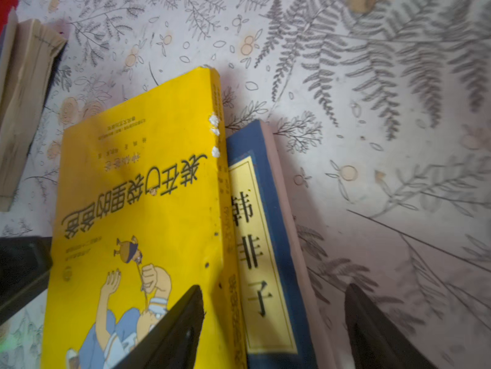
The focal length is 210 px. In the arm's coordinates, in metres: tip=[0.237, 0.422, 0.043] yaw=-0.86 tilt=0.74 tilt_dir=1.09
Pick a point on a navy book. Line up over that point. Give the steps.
Navy book: at (263, 243)
Where the gripper would land: (274, 295)
Gap right in the picture ≈ -0.006 m
Gap up in the picture ≈ 0.022 m
Picture right, in the arm's axes = (cos(yaw), sin(yaw)) = (cos(-0.86), sin(-0.86)) = (0.652, -0.758)
Picture up, in the arm's axes = (-sin(yaw), cos(yaw)) = (0.758, 0.652)
Move = gap right × picture right + gap up × picture up = -0.006 × (0.652, -0.758) + 0.022 × (0.758, 0.652) = (0.013, 0.019) m
Target = tip + move = (0.237, 0.422) + (0.013, 0.019) = (0.250, 0.441) m
Length of the move = √(0.013² + 0.019²) = 0.023 m
Lined up before moving (within 0.02 m)? 0.023 ≥ 0.02, so no
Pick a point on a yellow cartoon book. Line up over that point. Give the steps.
Yellow cartoon book: at (142, 197)
Where the gripper would land: (274, 295)
Gap right in the picture ≈ -0.084 m
Gap up in the picture ≈ 0.047 m
Picture right, in the arm's axes = (cos(yaw), sin(yaw)) = (cos(-0.86), sin(-0.86)) = (0.652, -0.758)
Picture up, in the arm's axes = (-sin(yaw), cos(yaw)) = (0.758, 0.652)
Move = gap right × picture right + gap up × picture up = -0.084 × (0.652, -0.758) + 0.047 × (0.758, 0.652) = (-0.019, 0.094) m
Target = tip + move = (0.237, 0.422) + (-0.019, 0.094) = (0.218, 0.516) m
Length of the move = √((-0.019)² + 0.094²) = 0.096 m
Lined up before moving (within 0.02 m)? 0.096 ≥ 0.02, so no
